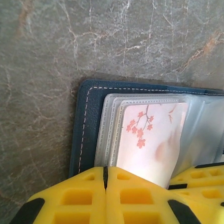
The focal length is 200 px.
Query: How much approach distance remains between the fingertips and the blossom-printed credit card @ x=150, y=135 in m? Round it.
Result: 0.02 metres
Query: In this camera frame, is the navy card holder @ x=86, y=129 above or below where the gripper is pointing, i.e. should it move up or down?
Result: Up
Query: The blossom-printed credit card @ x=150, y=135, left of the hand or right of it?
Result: Right
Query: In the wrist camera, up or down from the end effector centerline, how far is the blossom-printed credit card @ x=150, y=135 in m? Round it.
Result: Up by 0.01 metres
